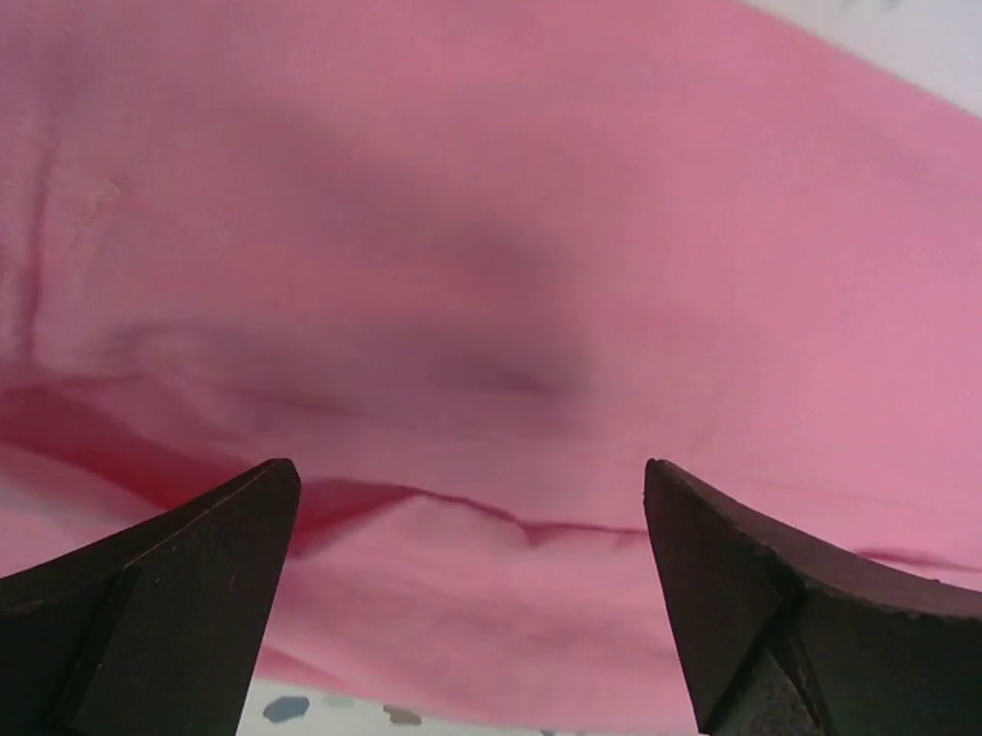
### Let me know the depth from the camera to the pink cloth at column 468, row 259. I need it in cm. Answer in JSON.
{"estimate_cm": 16.5}

